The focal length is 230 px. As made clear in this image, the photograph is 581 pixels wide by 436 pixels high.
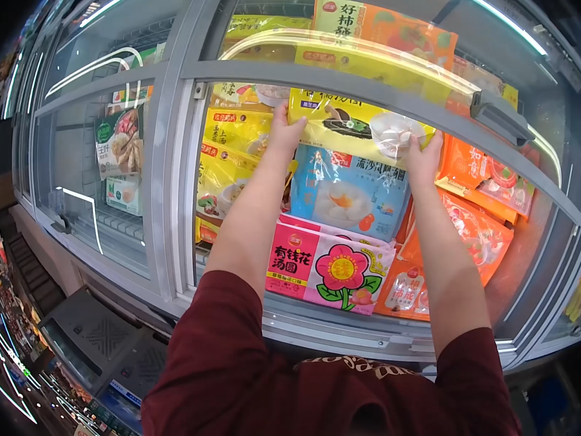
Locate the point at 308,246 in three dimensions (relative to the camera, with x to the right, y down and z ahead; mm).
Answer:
(36, 58, 457)

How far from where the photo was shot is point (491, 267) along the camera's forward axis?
0.346 m

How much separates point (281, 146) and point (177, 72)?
8.13 inches

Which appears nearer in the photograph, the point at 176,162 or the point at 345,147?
the point at 176,162

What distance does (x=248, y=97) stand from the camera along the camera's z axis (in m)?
0.469

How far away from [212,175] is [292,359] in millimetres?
387

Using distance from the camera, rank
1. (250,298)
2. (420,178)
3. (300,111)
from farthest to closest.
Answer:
(300,111), (420,178), (250,298)

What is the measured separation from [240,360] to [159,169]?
0.222 m

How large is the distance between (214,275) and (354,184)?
1.062 feet

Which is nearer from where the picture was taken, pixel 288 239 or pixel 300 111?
pixel 300 111

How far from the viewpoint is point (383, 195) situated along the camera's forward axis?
0.426 m

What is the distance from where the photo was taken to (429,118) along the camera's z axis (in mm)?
169

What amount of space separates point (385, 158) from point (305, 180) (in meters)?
0.168

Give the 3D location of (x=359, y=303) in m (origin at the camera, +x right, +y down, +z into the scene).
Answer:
(0.152, 0.190, 0.455)

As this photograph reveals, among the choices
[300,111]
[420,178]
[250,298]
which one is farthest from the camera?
[300,111]

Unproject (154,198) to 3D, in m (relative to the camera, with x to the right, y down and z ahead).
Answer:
(-0.168, -0.026, 0.239)

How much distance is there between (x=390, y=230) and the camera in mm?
445

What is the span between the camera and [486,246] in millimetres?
345

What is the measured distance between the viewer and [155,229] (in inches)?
9.99

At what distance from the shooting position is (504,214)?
323 millimetres

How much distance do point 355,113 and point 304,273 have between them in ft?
1.104

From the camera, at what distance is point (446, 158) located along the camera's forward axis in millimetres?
320
